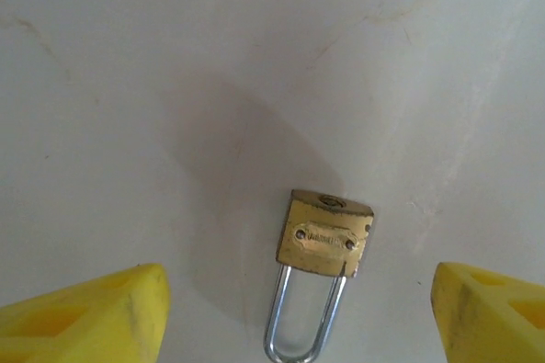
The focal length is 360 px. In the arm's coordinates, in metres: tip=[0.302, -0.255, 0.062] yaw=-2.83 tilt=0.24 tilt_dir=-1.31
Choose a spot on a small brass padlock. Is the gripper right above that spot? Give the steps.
Small brass padlock: at (323, 240)
Spot straight below the gripper: (299, 232)
Offset right in the image ≈ 0.009 m
Offset up in the image ≈ -0.003 m
Image right, in the arm's axes = (cos(yaw), sin(yaw)) = (cos(-2.83), sin(-2.83)) = (-0.952, -0.307)
Image up, in the arm's axes = (-sin(yaw), cos(yaw)) = (0.307, -0.952)
Move = offset right × image right + offset up × image up = 0.009 × (-0.952, -0.307) + (-0.003) × (0.307, -0.952) = (-0.009, 0.000) m
Goal = tip + move = (0.302, -0.255) + (-0.009, 0.000) = (0.293, -0.255) m
Length of the move = √((-0.009)² + 0.000²) = 0.009 m
Lined up (within 0.02 m)? 0.009 < 0.02, so yes
